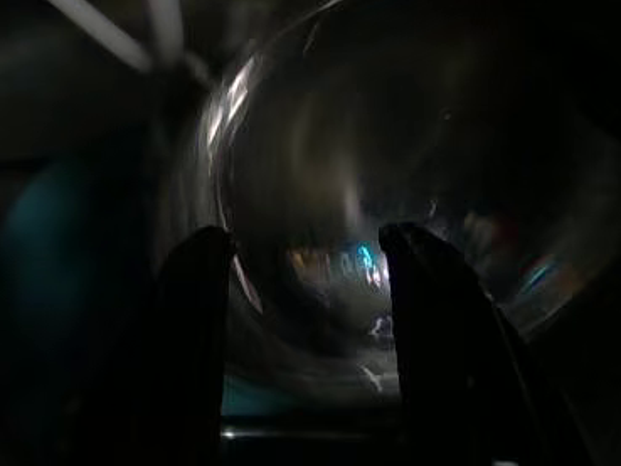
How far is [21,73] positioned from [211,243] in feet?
1.06

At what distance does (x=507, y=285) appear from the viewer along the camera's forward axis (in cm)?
15.2

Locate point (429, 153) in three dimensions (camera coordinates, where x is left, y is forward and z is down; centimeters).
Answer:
(-2.6, 15.0, -1.7)

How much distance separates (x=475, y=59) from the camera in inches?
5.85

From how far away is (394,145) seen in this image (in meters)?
0.15

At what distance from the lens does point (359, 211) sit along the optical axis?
14.8 cm

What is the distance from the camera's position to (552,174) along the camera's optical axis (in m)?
0.15

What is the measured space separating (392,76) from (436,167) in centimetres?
2.2

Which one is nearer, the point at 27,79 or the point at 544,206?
the point at 544,206

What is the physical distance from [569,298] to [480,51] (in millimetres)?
56

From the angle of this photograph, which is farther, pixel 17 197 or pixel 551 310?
pixel 17 197

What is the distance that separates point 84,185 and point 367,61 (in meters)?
0.25

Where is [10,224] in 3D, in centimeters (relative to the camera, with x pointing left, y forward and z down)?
(14.9, 33.3, -0.4)

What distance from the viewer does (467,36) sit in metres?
0.15

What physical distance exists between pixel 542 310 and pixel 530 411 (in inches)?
3.23

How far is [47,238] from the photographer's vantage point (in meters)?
0.34

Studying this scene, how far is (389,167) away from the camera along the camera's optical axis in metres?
0.15

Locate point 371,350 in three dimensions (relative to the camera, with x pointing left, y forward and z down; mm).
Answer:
(-12, 147, 24)

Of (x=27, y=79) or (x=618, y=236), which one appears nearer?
(x=618, y=236)

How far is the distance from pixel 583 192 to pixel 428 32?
0.155 feet

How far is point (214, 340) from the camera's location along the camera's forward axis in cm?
8.1
